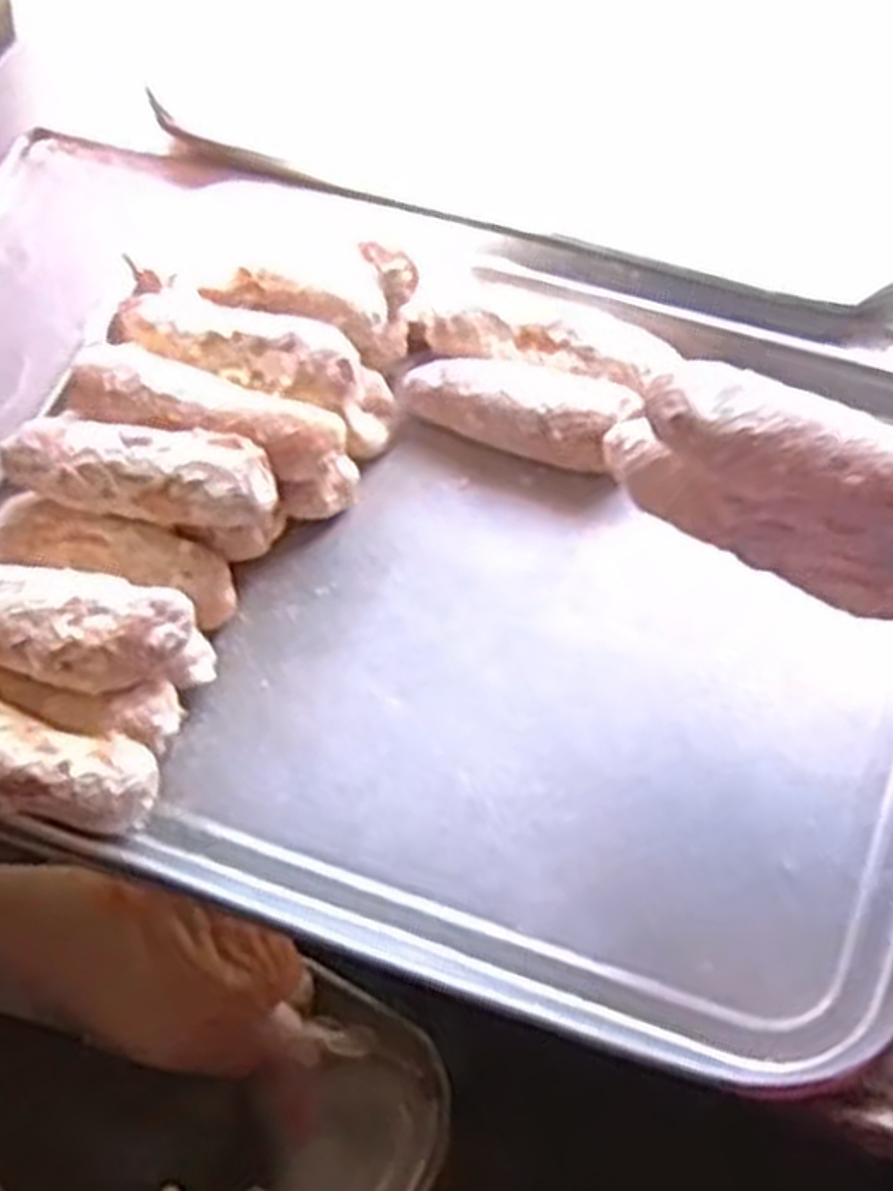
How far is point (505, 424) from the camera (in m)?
0.569
